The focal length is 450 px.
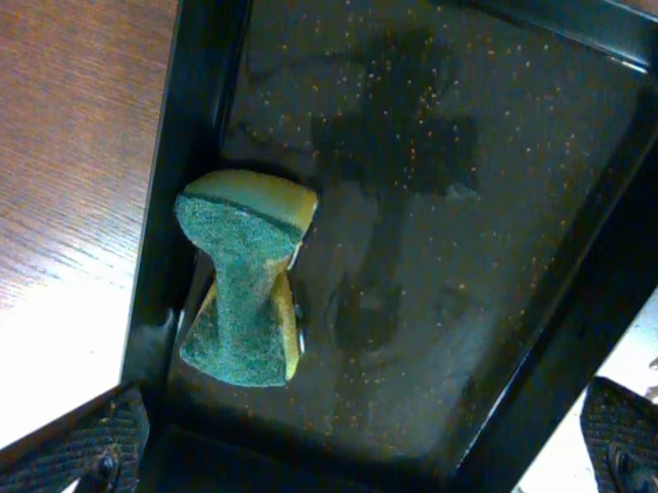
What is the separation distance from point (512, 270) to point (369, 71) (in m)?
0.11

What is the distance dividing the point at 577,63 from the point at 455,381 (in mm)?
160

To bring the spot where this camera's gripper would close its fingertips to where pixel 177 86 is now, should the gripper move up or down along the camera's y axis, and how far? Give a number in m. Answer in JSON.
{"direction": "up", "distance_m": 0.088}

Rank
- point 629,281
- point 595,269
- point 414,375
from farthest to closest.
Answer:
1. point 414,375
2. point 595,269
3. point 629,281

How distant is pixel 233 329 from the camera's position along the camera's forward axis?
198 millimetres

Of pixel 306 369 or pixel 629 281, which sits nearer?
pixel 629 281

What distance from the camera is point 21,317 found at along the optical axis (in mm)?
254

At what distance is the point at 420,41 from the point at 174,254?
137 millimetres

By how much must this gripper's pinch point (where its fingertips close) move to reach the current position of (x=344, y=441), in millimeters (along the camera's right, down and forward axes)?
(2, 78, 160)

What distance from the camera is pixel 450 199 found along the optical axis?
0.637 feet

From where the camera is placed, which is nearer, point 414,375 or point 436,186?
point 436,186

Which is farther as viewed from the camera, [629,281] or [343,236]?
[343,236]

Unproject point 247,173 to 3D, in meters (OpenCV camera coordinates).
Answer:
(-0.033, -0.030, 0.189)

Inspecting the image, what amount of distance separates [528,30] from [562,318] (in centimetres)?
12.6

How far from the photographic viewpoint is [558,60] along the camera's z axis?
0.547 ft

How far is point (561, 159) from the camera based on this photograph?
0.18m

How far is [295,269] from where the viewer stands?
218mm

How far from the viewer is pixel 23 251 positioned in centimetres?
23.7

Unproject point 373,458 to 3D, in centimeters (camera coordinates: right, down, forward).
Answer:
(2.6, 12.3, 25.7)

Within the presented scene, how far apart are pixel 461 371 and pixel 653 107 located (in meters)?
0.15

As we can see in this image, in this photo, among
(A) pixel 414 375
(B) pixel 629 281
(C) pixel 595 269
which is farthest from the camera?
(A) pixel 414 375

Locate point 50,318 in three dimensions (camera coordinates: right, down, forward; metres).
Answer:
(-0.149, 0.039, 0.251)

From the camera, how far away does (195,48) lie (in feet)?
0.51

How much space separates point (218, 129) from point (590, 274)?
0.17 meters

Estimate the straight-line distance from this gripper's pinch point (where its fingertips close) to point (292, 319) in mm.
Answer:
115

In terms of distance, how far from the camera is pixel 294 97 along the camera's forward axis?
0.615 feet

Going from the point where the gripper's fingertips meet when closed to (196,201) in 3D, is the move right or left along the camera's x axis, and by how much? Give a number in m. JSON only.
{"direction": "left", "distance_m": 0.057}
